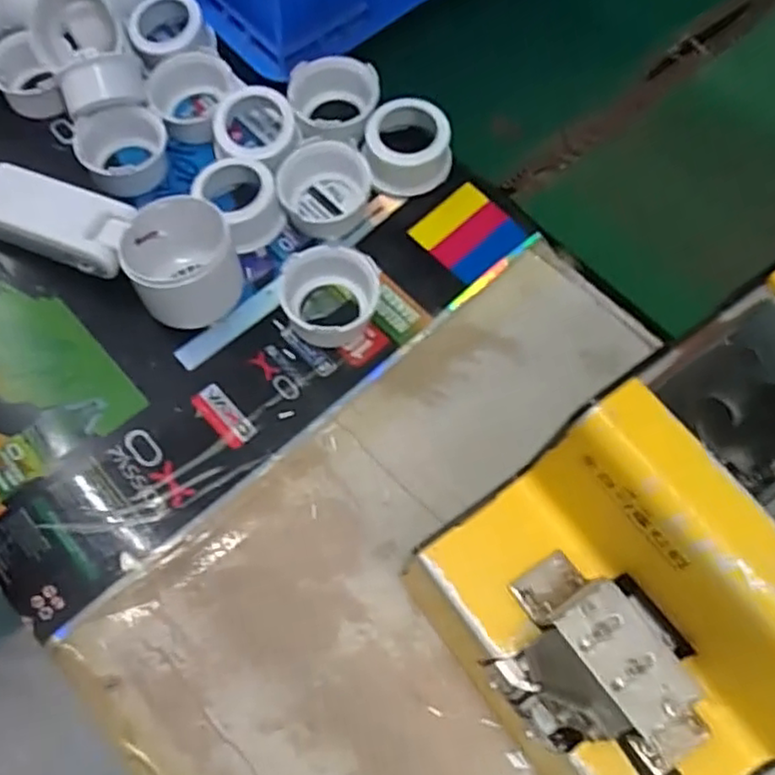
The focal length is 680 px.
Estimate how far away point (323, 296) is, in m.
0.36
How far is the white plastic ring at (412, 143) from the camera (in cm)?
40.5
